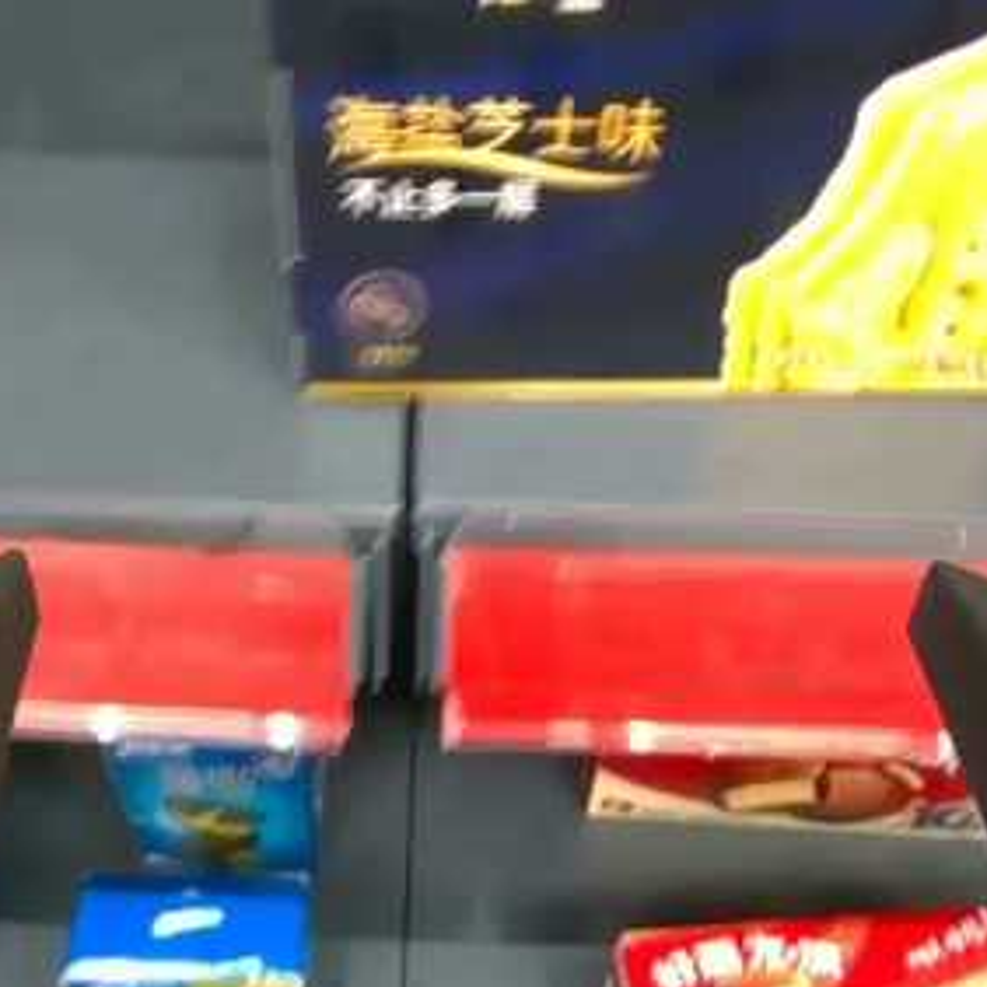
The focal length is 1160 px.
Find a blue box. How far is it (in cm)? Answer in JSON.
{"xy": [183, 964], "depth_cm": 48.4}
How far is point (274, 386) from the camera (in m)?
0.26
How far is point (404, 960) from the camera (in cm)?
61.6
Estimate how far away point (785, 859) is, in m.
0.64
